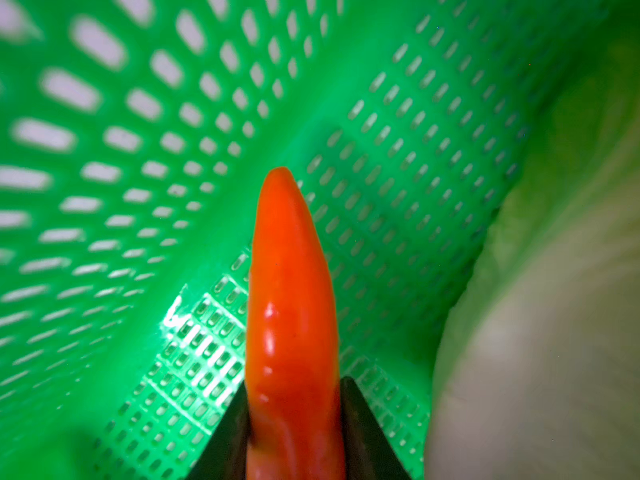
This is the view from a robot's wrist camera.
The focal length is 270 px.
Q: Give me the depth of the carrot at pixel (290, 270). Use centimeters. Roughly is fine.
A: approximately 7 centimeters
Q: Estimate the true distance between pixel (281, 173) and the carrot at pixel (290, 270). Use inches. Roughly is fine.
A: approximately 1 inch
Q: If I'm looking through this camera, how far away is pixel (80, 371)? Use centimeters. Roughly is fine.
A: approximately 9 centimeters
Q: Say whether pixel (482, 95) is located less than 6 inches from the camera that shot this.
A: yes
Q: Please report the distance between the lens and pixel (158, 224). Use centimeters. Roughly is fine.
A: approximately 7 centimeters
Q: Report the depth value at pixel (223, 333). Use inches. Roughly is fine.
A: approximately 4 inches
